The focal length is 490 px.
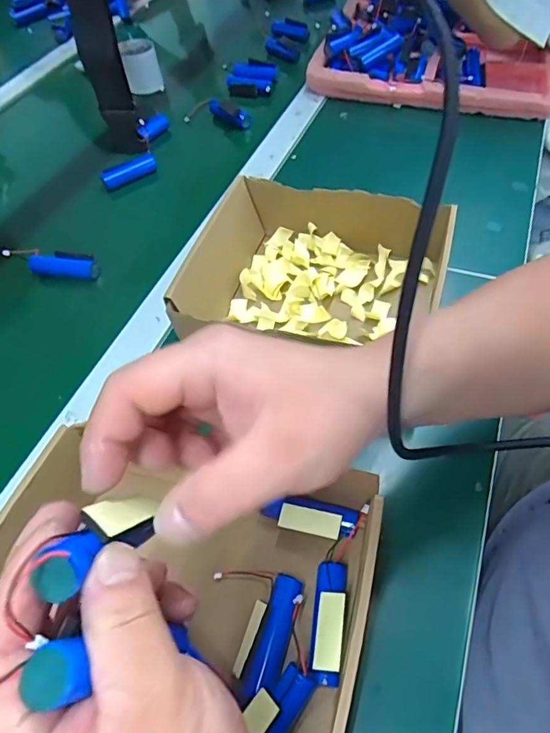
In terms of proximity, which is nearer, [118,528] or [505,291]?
[118,528]

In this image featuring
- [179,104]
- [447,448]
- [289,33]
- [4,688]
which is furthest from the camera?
[179,104]

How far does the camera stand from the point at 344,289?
1.481 feet

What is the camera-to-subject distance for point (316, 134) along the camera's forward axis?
61.5cm

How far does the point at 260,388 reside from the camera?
0.604ft

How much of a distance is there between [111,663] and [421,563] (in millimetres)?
228

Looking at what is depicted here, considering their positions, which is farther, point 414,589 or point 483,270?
point 483,270

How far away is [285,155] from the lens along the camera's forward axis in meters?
0.601

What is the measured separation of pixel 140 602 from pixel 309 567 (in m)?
0.175

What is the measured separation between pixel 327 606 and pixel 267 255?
1.062 feet

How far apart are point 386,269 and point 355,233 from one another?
46mm

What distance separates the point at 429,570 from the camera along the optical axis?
32.4 cm

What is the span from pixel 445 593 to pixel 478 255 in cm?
31.5

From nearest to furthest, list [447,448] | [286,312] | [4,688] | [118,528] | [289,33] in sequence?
[4,688] → [118,528] → [447,448] → [286,312] → [289,33]

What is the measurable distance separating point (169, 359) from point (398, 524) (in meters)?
0.219

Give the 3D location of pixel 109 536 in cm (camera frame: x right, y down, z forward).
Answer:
(-5.7, 6.1, 18.3)

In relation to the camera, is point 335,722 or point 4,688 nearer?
point 4,688

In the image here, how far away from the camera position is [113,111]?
0.391m

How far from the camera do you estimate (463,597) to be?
1.037 feet

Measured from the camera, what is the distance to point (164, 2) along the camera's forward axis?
1.157m

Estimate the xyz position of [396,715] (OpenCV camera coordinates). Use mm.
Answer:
(74, 208, 286)

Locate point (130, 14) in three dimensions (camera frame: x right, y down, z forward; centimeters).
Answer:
(-24.4, -61.4, 89.6)

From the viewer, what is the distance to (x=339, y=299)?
17.98 inches
